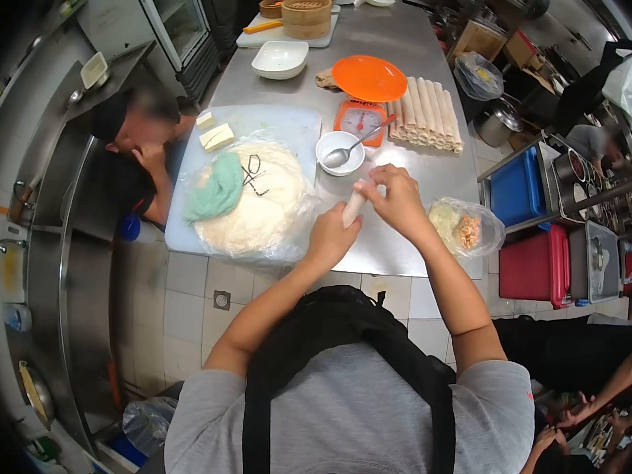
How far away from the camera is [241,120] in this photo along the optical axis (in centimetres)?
54.4

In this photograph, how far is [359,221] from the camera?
0.408m

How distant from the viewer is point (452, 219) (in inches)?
19.18

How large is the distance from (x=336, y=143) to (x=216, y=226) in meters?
0.321

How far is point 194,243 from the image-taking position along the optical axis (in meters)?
0.487

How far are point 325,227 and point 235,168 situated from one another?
0.265 metres

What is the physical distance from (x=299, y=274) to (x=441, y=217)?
357 mm

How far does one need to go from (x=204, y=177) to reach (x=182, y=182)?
0.205ft

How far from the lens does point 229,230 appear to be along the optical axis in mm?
481

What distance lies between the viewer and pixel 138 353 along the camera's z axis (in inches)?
45.95

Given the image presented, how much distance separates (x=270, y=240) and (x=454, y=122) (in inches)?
22.43

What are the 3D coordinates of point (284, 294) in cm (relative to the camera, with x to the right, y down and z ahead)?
(-4.8, 8.6, 35.1)

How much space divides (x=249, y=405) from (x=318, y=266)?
0.698 ft

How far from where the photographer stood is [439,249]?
0.302m

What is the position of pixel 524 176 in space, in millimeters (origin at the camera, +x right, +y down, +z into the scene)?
(1121, -330, 919)

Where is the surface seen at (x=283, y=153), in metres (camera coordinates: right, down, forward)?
(-0.073, -0.187, 0.519)

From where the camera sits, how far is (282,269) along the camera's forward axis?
1.675 feet

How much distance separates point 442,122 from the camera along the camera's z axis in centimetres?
51.6
